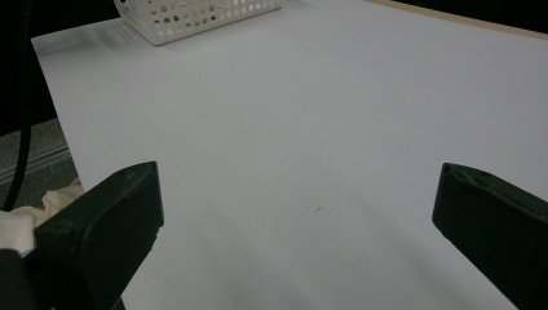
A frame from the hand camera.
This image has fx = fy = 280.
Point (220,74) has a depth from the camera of 0.326 m.
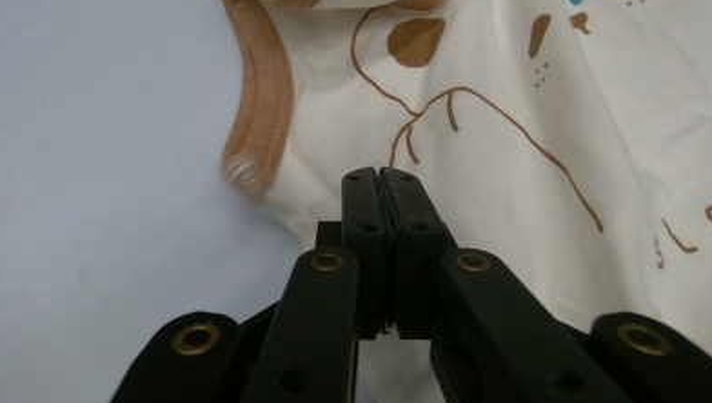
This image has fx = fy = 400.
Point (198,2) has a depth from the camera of 0.154 m.
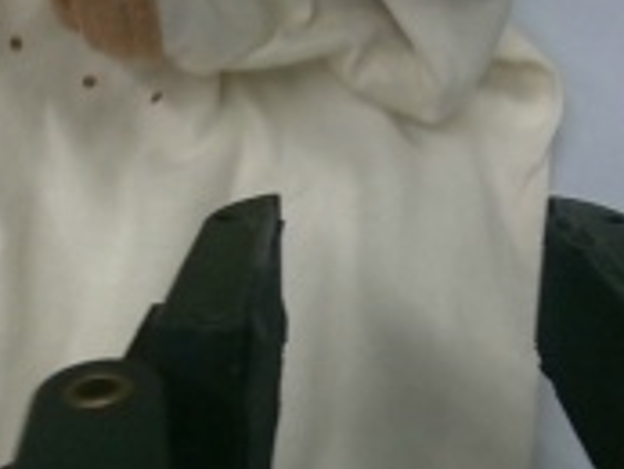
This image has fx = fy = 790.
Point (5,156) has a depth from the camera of 0.124 m.
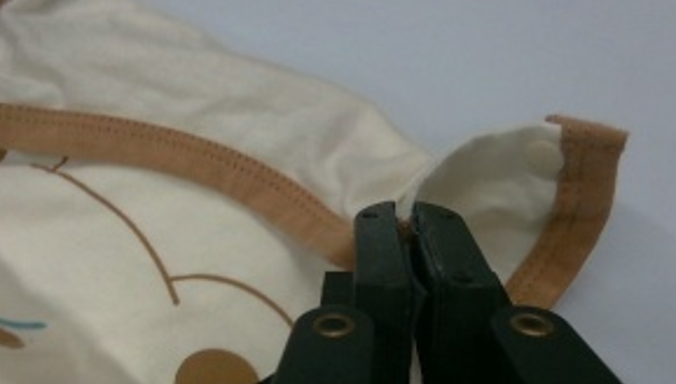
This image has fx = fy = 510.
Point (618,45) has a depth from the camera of 0.167 m.
